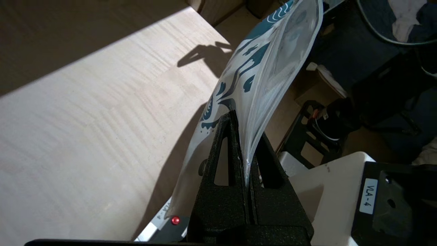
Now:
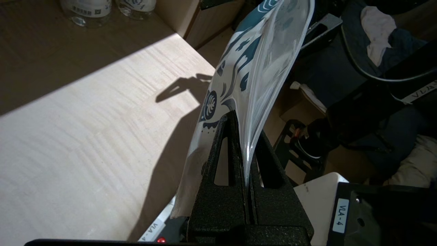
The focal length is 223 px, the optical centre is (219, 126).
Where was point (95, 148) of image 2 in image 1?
[109, 124]
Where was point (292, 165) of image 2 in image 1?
[308, 146]
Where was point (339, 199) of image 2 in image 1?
[366, 179]
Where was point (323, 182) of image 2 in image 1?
[347, 162]
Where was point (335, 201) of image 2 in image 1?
[361, 181]
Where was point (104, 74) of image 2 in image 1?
[117, 49]
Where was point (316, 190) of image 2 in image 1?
[340, 170]
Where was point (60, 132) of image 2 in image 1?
[74, 107]
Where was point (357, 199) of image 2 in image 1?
[386, 180]
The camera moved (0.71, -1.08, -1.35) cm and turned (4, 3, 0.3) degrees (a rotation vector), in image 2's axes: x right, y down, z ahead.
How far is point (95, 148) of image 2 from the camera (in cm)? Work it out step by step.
Same point in image 1: (109, 124)
Lens distortion: small
Corrected for the turn = (109, 124) rotated by (-4, -3, -0.3) degrees = (94, 140)
Disparity in y = 140 − 148 = -8 px, too small to triangulate
Estimated depth ≈ 27.6 cm
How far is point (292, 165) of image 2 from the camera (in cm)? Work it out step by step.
Same point in image 1: (308, 146)
Lens distortion: small
Corrected for the turn = (308, 146) rotated by (-4, -3, -0.3) degrees = (296, 161)
Disparity in x = 296 − 292 = 4 px, too small to triangulate
Estimated depth ≈ 57.1 cm
